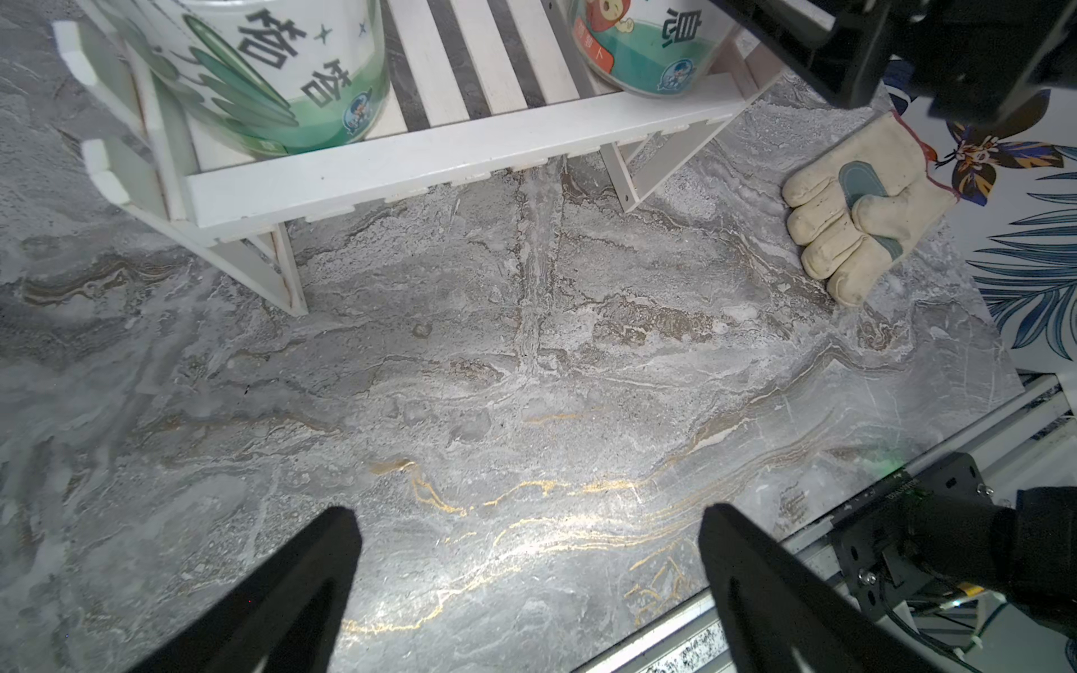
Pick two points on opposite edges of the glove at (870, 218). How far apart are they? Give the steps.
Real size ≈ 13.4 cm
Opposite edges: (825, 155), (900, 259)
Size in pixels = √((900 − 825)² + (259 − 155)²) = 128 px
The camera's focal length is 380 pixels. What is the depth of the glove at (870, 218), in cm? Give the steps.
Distance = focal length × real size ÷ size in pixels = 380 × 13.4 ÷ 128 = 39.8 cm
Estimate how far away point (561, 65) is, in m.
0.200
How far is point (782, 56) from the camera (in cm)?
13.6
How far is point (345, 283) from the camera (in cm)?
27.8
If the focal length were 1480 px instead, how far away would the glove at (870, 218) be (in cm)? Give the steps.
Distance = focal length × real size ÷ size in pixels = 1480 × 13.4 ÷ 128 = 154.9 cm
